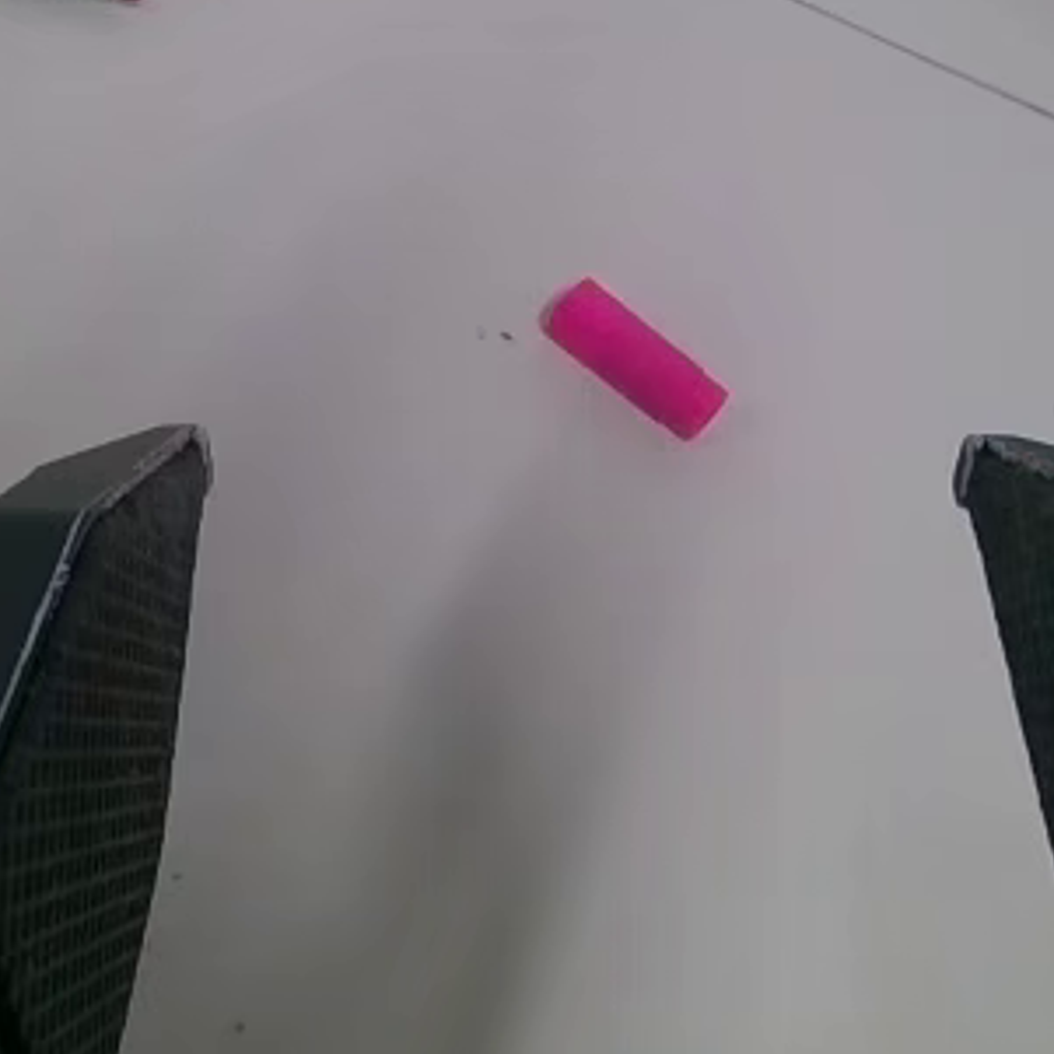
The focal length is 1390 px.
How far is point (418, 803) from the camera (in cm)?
17.9
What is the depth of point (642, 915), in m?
0.174
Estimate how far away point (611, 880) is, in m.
0.177
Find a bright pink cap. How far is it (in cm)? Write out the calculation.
Position in the image: (583, 323)
Opposite edges: (558, 297), (710, 422)
Size in the image = √((710 − 558)² + (422 − 297)²) = 197 px
True size ≈ 3.1 cm
Depth = focal length × true size ÷ size in the image = 1390 × 3.1 ÷ 197 = 21.9 cm
